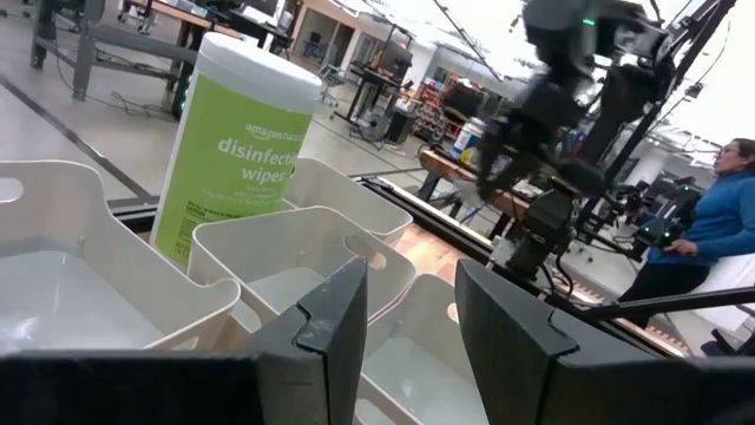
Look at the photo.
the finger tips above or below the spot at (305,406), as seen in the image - Above.
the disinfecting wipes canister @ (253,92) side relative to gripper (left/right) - Left.
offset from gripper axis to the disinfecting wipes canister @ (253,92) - Left: 110 mm; up: 44 mm.
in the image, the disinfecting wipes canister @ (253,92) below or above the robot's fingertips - Above.
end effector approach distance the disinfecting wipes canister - 214 mm.
